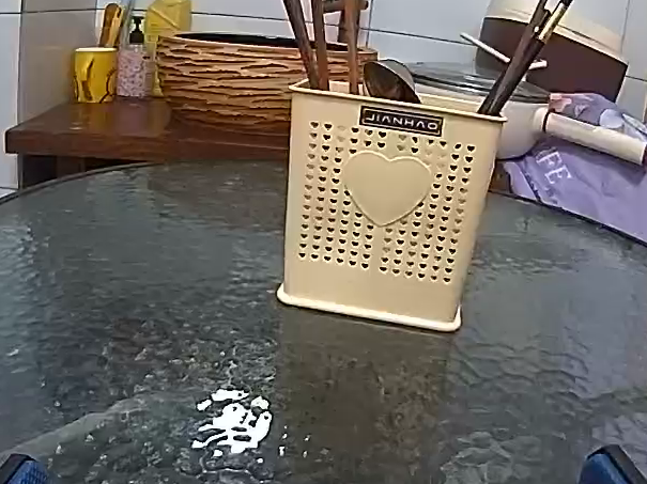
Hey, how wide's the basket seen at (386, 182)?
13.0 cm
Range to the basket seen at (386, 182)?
42.8 cm
